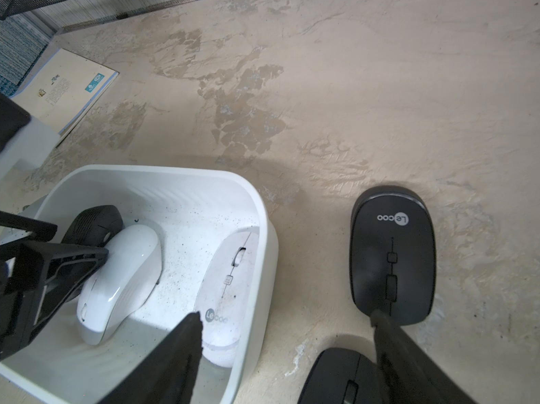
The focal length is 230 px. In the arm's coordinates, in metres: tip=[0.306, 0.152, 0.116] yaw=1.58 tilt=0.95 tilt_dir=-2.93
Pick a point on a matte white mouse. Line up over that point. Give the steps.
Matte white mouse: pixel (221, 304)
Spot straight below the gripper: (321, 325)
Gap right in the image ≈ -0.073 m
Gap up in the image ≈ 0.013 m
Image right, in the arm's axes = (cos(yaw), sin(yaw)) = (cos(1.58), sin(1.58)) = (-0.009, 1.000)
Image up, in the arm's axes = (-sin(yaw), cos(yaw)) = (-1.000, -0.009)
Move = gap right × image right + gap up × image up = -0.073 × (-0.009, 1.000) + 0.013 × (-1.000, -0.009) = (-0.012, -0.073) m
New position = tip + move = (0.306, 0.152) + (-0.012, -0.073) = (0.294, 0.079) m
Distance to move = √((-0.012)² + (-0.073)²) = 0.074 m
Lined up to begin with (within 0.02 m)? 0.074 ≥ 0.02, so no
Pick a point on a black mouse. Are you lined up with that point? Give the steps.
Black mouse: pixel (391, 238)
Spot straight below the gripper: (321, 325)
Gap right in the image ≈ 0.058 m
Gap up in the image ≈ 0.053 m
Image right, in the arm's axes = (cos(yaw), sin(yaw)) = (cos(1.58), sin(1.58)) = (-0.009, 1.000)
Image up, in the arm's axes = (-sin(yaw), cos(yaw)) = (-1.000, -0.009)
Move = gap right × image right + gap up × image up = 0.058 × (-0.009, 1.000) + 0.053 × (-1.000, -0.009) = (-0.054, 0.058) m
New position = tip + move = (0.306, 0.152) + (-0.054, 0.058) = (0.252, 0.210) m
Distance to move = √((-0.054)² + 0.058²) = 0.079 m
Lined up (within 0.02 m)? 0.079 ≥ 0.02, so no
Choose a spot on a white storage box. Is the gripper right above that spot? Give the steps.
White storage box: pixel (196, 205)
Spot straight below the gripper: (321, 325)
Gap right in the image ≈ -0.130 m
Gap up in the image ≈ 0.107 m
Image right, in the arm's axes = (cos(yaw), sin(yaw)) = (cos(1.58), sin(1.58)) = (-0.009, 1.000)
Image up, in the arm's axes = (-sin(yaw), cos(yaw)) = (-1.000, -0.009)
Move = gap right × image right + gap up × image up = -0.130 × (-0.009, 1.000) + 0.107 × (-1.000, -0.009) = (-0.106, -0.131) m
New position = tip + move = (0.306, 0.152) + (-0.106, -0.131) = (0.200, 0.021) m
Distance to move = √((-0.106)² + (-0.131)²) = 0.169 m
Lined up (within 0.02 m)? 0.169 ≥ 0.02, so no
